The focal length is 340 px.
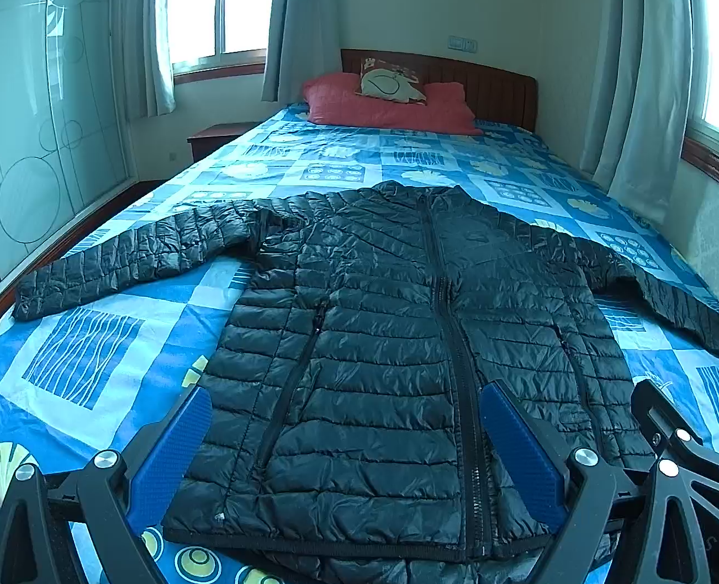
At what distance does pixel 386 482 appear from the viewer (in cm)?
22.4

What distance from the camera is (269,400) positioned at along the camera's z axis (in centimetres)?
28.2

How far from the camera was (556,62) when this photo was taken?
1.22 meters

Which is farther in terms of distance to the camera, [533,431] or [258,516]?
[258,516]

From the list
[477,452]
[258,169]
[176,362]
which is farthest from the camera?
[258,169]

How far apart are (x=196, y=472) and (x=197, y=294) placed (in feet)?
0.82

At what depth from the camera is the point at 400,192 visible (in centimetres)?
66.0

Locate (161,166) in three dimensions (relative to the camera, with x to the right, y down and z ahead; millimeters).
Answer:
(-1377, -887, 1972)

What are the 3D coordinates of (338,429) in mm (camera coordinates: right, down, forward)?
(-17, 112, 263)

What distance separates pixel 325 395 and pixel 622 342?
0.42m

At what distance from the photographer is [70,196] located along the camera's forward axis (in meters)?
1.45

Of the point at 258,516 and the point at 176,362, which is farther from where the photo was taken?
the point at 176,362

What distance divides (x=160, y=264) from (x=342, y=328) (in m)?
0.28

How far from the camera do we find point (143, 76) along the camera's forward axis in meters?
1.52

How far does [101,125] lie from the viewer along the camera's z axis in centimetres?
156.4

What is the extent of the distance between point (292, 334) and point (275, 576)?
237 millimetres

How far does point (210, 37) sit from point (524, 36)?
1909 mm

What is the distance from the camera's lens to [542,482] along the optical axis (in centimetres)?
6.6

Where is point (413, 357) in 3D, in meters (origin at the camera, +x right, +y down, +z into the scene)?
(0.053, 0.064, 0.328)

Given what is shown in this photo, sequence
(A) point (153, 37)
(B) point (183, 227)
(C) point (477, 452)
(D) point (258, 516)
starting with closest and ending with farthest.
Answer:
(D) point (258, 516) → (C) point (477, 452) → (B) point (183, 227) → (A) point (153, 37)

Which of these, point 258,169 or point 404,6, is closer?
point 258,169

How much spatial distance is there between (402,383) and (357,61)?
1.80 m

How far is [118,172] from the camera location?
6.069ft
